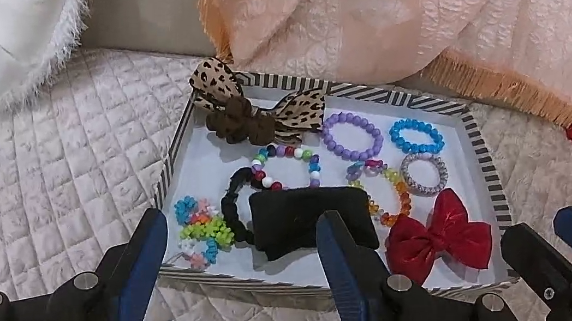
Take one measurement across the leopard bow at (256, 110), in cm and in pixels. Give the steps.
True size ≈ 13.5 cm
Edge pixels: (193, 91), (319, 129)
Apparent size = √((319 − 193)² + (129 − 91)²) = 132 px
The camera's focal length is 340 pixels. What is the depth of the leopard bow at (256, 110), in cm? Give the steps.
Distance = focal length × true size ÷ apparent size = 340 × 13.5 ÷ 132 = 34.8 cm
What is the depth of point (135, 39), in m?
0.496
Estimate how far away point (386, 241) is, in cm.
26.8
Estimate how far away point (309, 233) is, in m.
0.249
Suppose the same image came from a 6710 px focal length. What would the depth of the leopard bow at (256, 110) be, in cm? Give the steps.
Distance = focal length × true size ÷ apparent size = 6710 × 13.5 ÷ 132 = 686.2 cm
